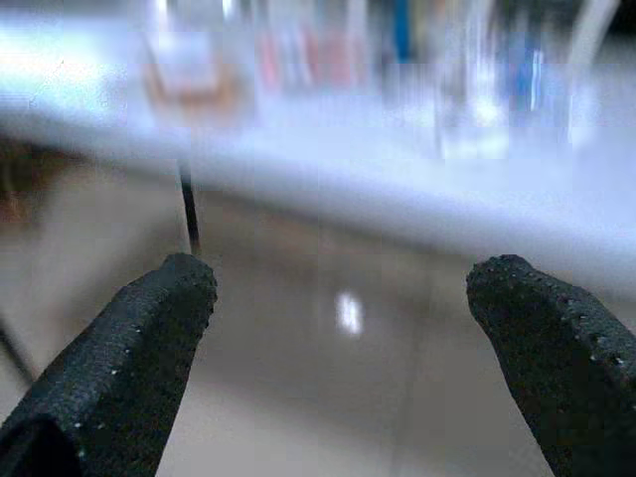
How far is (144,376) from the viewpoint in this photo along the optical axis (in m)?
0.066

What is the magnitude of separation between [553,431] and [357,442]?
2.798 feet

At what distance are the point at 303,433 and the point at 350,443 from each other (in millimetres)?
99

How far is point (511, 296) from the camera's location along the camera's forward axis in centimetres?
8.9

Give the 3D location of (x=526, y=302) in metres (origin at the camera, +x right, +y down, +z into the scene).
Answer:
(0.044, 0.014, 0.083)

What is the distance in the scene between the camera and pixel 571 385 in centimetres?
6.9

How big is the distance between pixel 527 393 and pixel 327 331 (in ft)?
3.042

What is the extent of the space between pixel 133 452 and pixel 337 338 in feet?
3.077

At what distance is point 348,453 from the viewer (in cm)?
82.1

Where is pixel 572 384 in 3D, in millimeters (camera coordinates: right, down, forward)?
(44, 25, 69)

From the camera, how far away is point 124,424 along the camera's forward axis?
2.44 inches

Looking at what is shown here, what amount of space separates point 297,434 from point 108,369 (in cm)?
86.7

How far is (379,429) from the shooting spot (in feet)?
2.784

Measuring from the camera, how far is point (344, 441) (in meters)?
0.833

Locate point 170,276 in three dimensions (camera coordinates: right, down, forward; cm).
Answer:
(-3.3, 0.9, 9.0)

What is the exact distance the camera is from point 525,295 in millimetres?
84

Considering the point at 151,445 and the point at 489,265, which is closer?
the point at 151,445

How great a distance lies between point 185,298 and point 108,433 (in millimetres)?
30

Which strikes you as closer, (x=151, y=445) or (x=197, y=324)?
(x=151, y=445)

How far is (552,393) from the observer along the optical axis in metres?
0.074

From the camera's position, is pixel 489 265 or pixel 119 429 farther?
pixel 489 265
